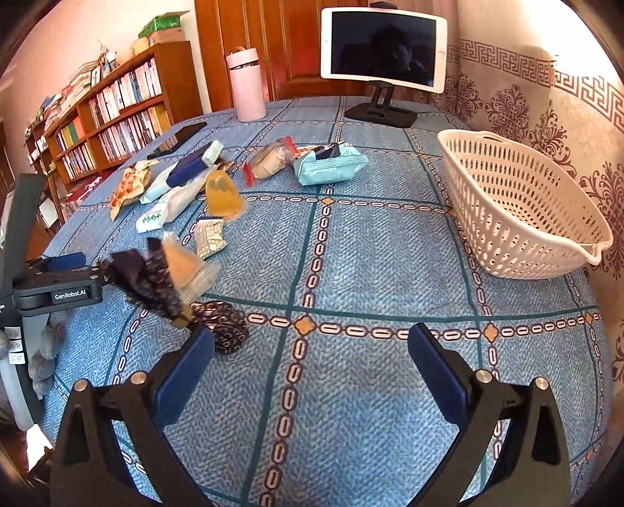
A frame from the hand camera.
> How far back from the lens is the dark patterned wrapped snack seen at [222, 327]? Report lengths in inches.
About 5.1 in from the camera.
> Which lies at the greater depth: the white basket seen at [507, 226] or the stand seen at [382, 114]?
The stand is further away.
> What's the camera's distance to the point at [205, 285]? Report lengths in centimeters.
It's roughly 16.2 cm from the lens.
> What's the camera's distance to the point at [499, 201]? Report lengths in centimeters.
Roughly 20.4 cm.
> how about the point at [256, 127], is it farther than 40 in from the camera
No.
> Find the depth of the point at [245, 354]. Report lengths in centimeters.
The depth is 13.2 cm.
